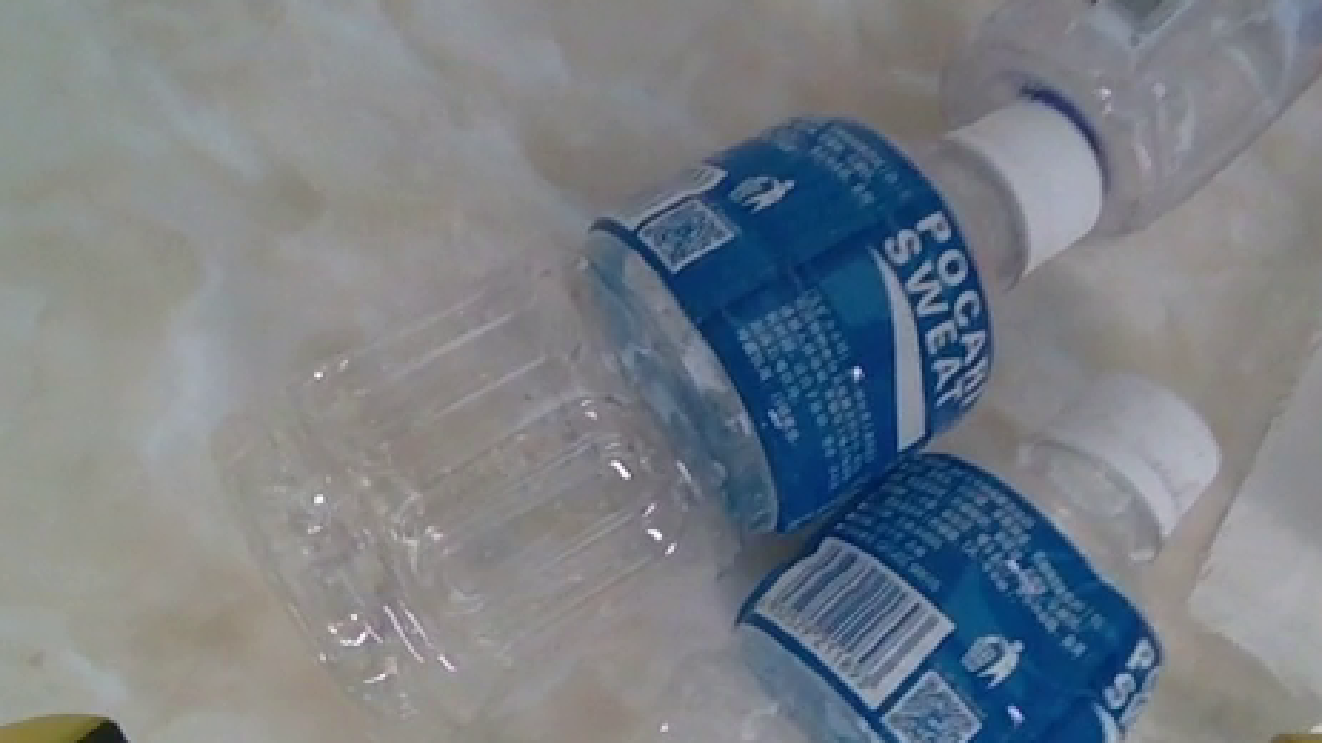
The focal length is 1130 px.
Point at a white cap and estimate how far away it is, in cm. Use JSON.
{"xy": [1035, 150], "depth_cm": 20.6}
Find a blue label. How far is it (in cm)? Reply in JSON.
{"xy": [952, 618], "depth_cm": 17.8}
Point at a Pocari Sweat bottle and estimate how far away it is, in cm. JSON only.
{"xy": [926, 684], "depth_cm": 17.4}
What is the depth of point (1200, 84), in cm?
21.0
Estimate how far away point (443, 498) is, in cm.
21.8
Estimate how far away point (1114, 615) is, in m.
0.184
